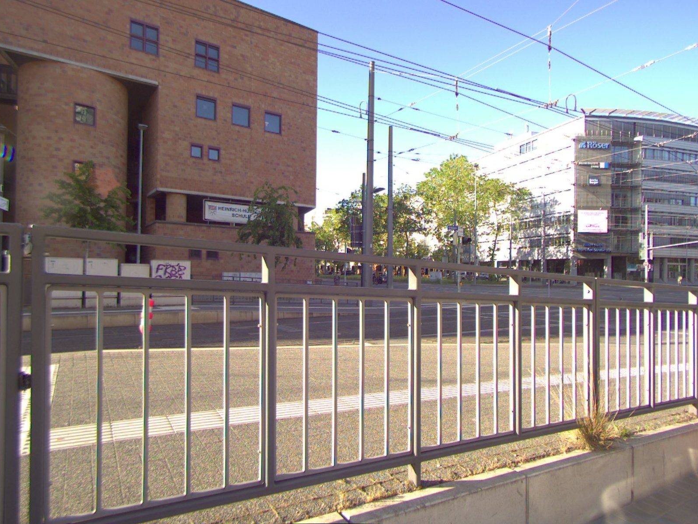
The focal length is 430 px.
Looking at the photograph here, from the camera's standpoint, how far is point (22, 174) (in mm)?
24342

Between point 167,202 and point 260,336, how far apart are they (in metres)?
22.7

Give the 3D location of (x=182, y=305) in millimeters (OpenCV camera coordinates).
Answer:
(-4504, 1134, 11397)

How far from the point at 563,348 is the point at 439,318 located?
5877 mm

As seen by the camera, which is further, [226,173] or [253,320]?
[226,173]

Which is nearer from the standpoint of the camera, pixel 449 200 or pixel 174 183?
pixel 174 183

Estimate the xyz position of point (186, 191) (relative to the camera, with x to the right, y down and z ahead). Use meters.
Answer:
(-11.19, -4.64, 29.05)

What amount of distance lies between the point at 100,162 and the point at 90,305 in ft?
59.2

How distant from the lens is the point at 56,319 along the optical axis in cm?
927

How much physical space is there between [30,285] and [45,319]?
2.79 m

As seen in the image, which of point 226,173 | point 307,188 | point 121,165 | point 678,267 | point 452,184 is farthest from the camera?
point 678,267

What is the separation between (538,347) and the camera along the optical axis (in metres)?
6.41

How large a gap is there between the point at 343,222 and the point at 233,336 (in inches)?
2365

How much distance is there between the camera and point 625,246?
67.5 m

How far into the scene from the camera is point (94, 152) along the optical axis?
2555 centimetres

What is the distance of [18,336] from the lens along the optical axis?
803 centimetres

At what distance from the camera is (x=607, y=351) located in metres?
6.80

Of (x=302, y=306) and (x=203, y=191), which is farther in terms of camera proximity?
(x=203, y=191)

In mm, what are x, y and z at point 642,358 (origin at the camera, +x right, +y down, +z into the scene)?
(4066, 1289, 6125)

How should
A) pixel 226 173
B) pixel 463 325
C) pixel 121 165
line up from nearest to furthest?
1. pixel 463 325
2. pixel 121 165
3. pixel 226 173

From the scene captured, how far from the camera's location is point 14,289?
36.9 ft

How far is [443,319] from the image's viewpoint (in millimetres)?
12029

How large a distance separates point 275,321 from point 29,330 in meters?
5.43
